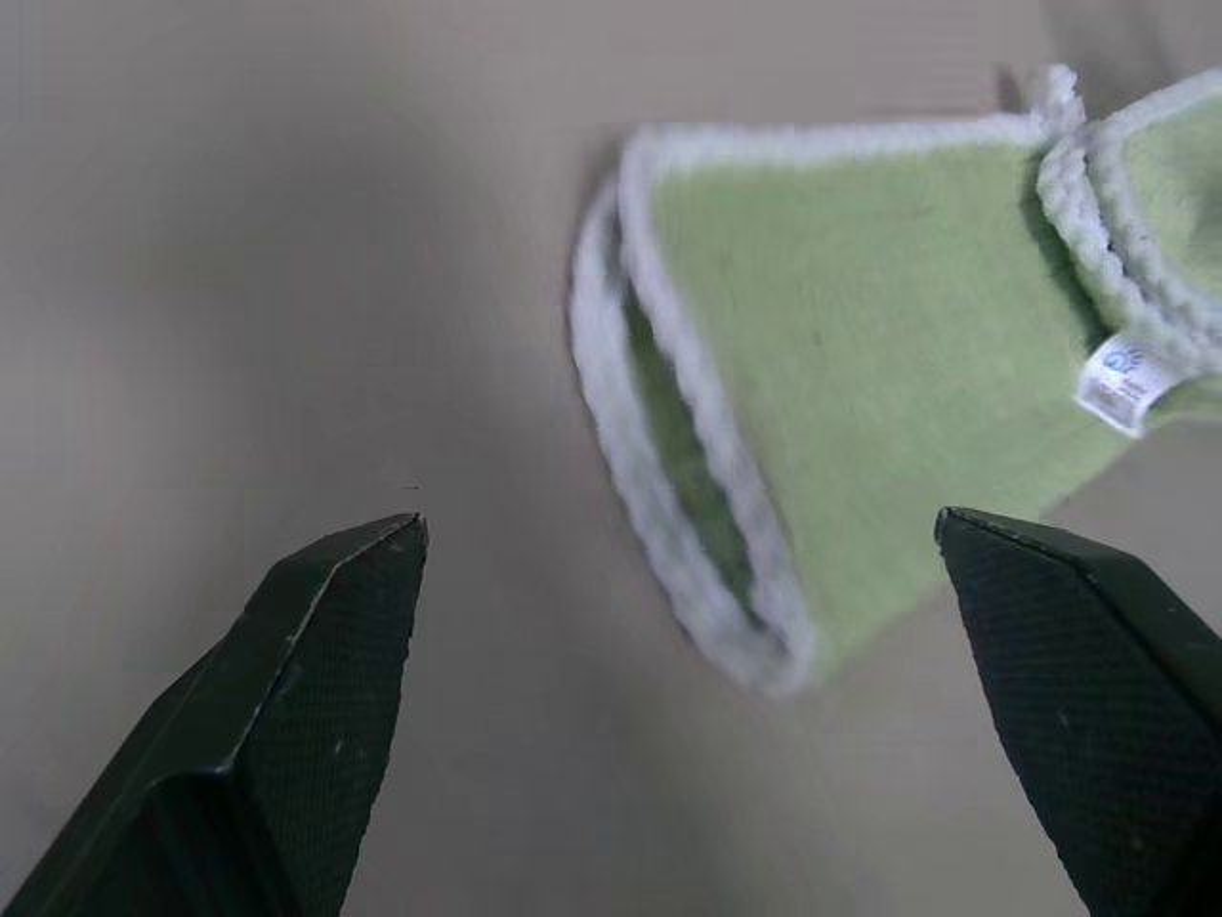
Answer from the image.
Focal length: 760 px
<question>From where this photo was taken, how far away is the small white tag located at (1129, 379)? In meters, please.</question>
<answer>Maybe 0.226 m.</answer>
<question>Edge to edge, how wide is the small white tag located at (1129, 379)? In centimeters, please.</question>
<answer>Approximately 2.3 cm.</answer>
